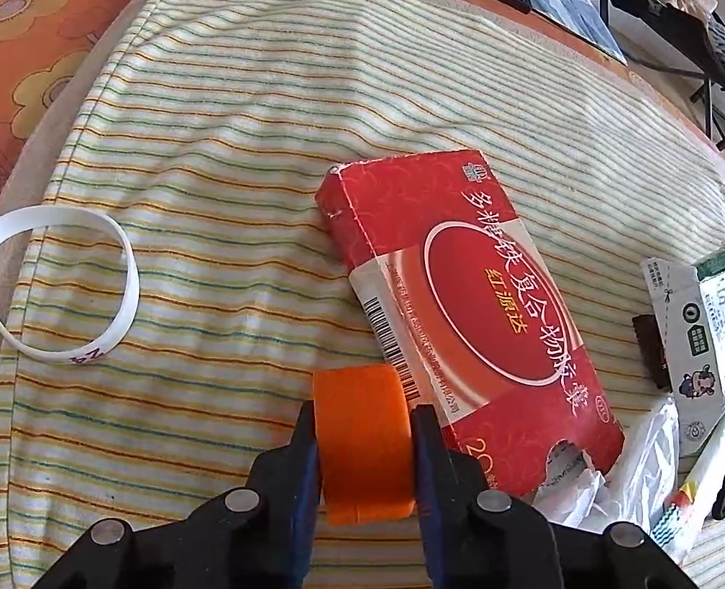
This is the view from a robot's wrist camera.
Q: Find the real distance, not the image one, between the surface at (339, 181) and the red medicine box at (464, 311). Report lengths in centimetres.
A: about 6.2 cm
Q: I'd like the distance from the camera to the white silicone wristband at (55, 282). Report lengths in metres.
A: about 0.130 m
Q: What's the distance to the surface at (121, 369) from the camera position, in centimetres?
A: about 12.6 cm
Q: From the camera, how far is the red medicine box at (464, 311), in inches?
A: about 5.8 in
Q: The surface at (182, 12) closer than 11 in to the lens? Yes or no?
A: yes
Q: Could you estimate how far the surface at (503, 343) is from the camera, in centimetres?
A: about 14.8 cm
